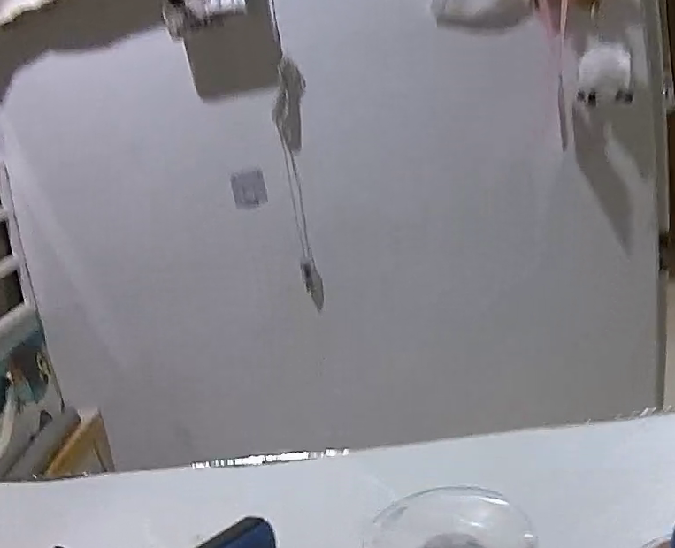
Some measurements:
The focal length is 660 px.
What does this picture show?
It shows a white surface with a clear, round-rimmed item on it, in front of a pale grey panel with thin cords hanging against it.

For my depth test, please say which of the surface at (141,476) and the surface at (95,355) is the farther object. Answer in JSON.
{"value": "surface at (95,355)"}

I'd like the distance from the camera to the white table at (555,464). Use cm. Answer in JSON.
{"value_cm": 41.0}

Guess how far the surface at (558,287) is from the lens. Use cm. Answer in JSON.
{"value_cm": 102.5}

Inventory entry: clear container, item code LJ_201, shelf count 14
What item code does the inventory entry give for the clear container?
LJ_201

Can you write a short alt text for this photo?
A clear round-rimmed item on a white surface, with cords hanging against a grey panel behind.

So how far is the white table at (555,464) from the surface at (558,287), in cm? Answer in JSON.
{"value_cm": 66.0}

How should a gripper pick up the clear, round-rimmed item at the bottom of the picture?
Grip it gently by the rim and keep it level, in case it is fragile or holds something.

